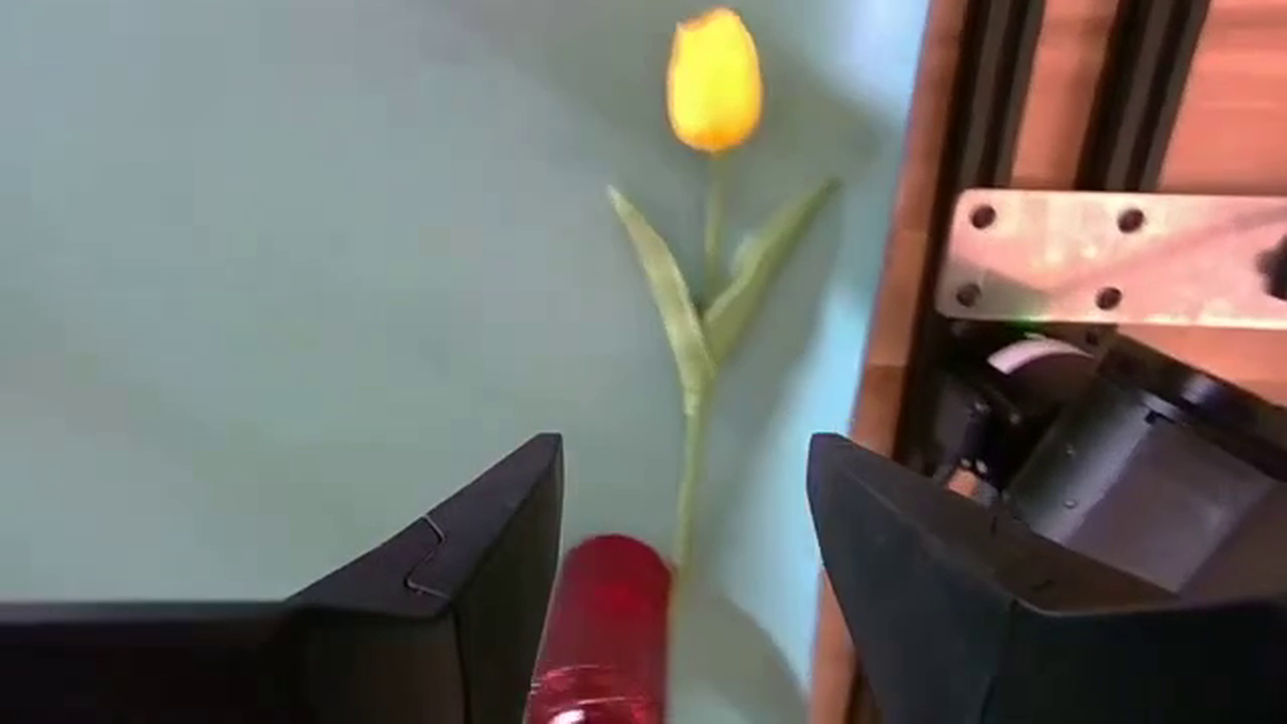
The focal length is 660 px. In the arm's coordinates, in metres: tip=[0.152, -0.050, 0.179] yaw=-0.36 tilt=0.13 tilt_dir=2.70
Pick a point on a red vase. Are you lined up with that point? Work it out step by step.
Red vase: at (600, 666)
Going straight down, the gripper lands at: (722, 255)
Gap right in the picture ≈ -0.040 m
Gap up in the picture ≈ -0.153 m
Picture right, in the arm's axes = (cos(yaw), sin(yaw)) = (cos(-0.36), sin(-0.36)) = (0.936, -0.352)
Picture up, in the arm's axes = (-sin(yaw), cos(yaw)) = (0.352, 0.936)
Move = gap right × picture right + gap up × picture up = -0.040 × (0.936, -0.352) + (-0.153) × (0.352, 0.936) = (-0.091, -0.129) m
Goal = tip + move = (0.152, -0.050) + (-0.091, -0.129) = (0.061, -0.179) m
Length of the move = √((-0.091)² + (-0.129)²) = 0.158 m
Lined up (within 0.02 m)? 0.158 ≥ 0.02, so no
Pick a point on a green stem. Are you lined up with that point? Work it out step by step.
Green stem: at (712, 288)
Going straight down, the gripper lands at: (722, 255)
Gap right in the picture ≈ -0.003 m
Gap up in the picture ≈ -0.015 m
Picture right, in the arm's axes = (cos(yaw), sin(yaw)) = (cos(-0.36), sin(-0.36)) = (0.936, -0.352)
Picture up, in the arm's axes = (-sin(yaw), cos(yaw)) = (0.352, 0.936)
Move = gap right × picture right + gap up × picture up = -0.003 × (0.936, -0.352) + (-0.015) × (0.352, 0.936) = (-0.008, -0.013) m
Goal = tip + move = (0.152, -0.050) + (-0.008, -0.013) = (0.144, -0.063) m
Length of the move = √((-0.008)² + (-0.013)²) = 0.015 m
Lined up (within 0.02 m)? 0.015 < 0.02, so yes
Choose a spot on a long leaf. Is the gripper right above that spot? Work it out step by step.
Long leaf: at (672, 298)
Going straight down, the gripper lands at: (722, 255)
Gap right in the picture ≈ -0.021 m
Gap up in the picture ≈ -0.019 m
Picture right, in the arm's axes = (cos(yaw), sin(yaw)) = (cos(-0.36), sin(-0.36)) = (0.936, -0.352)
Picture up, in the arm's axes = (-sin(yaw), cos(yaw)) = (0.352, 0.936)
Move = gap right × picture right + gap up × picture up = -0.021 × (0.936, -0.352) + (-0.019) × (0.352, 0.936) = (-0.026, -0.010) m
Goal = tip + move = (0.152, -0.050) + (-0.026, -0.010) = (0.126, -0.060) m
Length of the move = √((-0.026)² + (-0.010)²) = 0.028 m
Lined up (within 0.02 m)? 0.028 ≥ 0.02, so no
